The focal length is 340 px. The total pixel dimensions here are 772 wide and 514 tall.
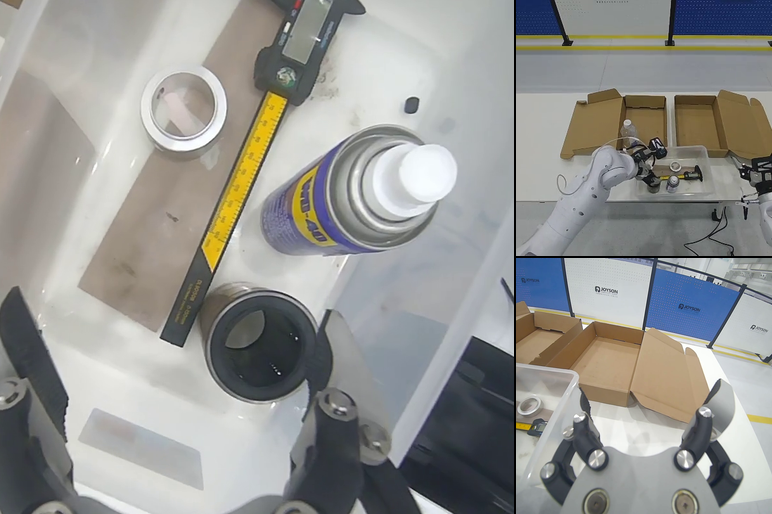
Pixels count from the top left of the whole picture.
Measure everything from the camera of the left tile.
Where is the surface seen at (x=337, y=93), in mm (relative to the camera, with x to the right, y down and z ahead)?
(47, -99, 232)

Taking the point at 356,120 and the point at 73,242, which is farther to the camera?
the point at 356,120

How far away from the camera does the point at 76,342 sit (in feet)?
0.64

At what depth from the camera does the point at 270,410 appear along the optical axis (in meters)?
0.22

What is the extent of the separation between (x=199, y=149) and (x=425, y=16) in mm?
160

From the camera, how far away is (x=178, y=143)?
0.20 m

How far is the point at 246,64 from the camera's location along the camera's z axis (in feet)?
0.72

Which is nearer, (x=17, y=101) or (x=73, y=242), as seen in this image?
(x=17, y=101)

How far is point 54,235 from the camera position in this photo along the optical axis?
7.33 inches

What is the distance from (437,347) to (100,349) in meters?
0.18

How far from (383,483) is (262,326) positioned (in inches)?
5.01

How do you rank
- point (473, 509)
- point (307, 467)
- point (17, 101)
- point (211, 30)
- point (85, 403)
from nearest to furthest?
point (307, 467) < point (17, 101) < point (85, 403) < point (211, 30) < point (473, 509)

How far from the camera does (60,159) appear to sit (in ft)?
0.52

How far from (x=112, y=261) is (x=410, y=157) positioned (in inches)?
6.39

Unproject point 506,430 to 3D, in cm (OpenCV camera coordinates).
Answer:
(48.6, 33.6, 70.3)

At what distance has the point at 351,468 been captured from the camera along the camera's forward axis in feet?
0.25

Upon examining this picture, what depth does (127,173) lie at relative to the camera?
0.20m
